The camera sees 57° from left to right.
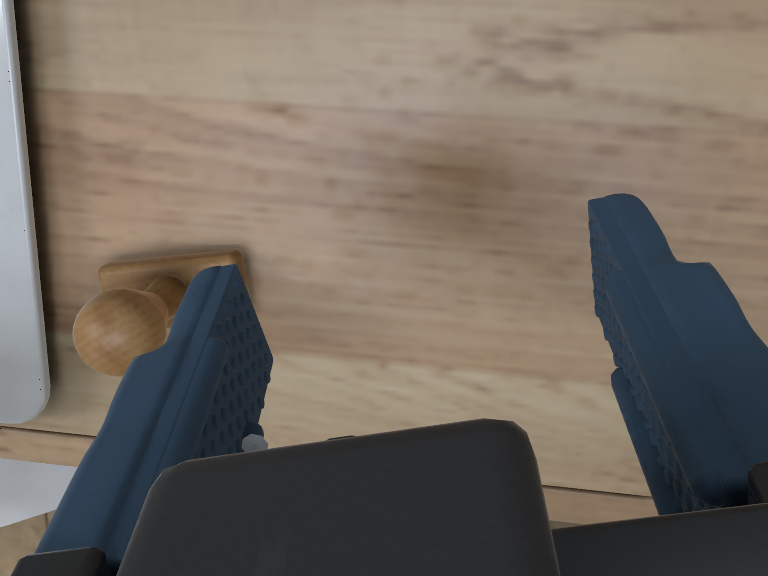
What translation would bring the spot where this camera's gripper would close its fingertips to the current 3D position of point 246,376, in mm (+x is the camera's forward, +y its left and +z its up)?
(-9, 36, -19)

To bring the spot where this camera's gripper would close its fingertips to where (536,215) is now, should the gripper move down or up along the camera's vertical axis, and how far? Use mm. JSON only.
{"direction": "up", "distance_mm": 29}

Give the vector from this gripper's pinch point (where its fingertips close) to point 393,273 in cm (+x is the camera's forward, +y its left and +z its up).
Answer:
(14.8, 0.4, 0.6)

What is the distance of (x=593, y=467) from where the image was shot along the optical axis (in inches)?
12.65

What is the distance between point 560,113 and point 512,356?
104 mm

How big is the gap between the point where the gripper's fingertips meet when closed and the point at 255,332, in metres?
0.038

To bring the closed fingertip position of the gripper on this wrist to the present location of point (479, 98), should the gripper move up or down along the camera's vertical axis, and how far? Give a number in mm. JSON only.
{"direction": "up", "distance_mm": 74}

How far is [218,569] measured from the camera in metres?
0.049

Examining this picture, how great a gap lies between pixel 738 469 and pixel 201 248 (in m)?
0.262

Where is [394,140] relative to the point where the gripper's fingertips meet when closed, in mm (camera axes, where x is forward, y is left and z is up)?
(131, 3, 59)

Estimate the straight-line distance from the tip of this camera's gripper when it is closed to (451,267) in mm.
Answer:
146

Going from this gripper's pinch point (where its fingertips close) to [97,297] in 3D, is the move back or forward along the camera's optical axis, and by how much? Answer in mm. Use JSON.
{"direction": "forward", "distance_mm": 95}

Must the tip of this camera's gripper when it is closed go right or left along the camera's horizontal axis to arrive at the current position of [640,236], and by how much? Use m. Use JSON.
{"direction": "right", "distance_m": 0.039}

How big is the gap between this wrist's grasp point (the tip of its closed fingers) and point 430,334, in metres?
0.156

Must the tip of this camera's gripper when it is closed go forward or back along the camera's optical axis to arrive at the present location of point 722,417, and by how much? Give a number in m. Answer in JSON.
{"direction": "back", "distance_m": 0.068}

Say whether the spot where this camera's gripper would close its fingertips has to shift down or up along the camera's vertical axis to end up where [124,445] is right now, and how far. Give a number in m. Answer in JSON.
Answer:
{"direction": "down", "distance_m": 0.025}

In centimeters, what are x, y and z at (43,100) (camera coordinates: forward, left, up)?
(30.2, 14.4, 7.9)

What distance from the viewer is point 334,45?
0.281m

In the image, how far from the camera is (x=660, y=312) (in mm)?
111

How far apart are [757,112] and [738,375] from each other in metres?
0.214
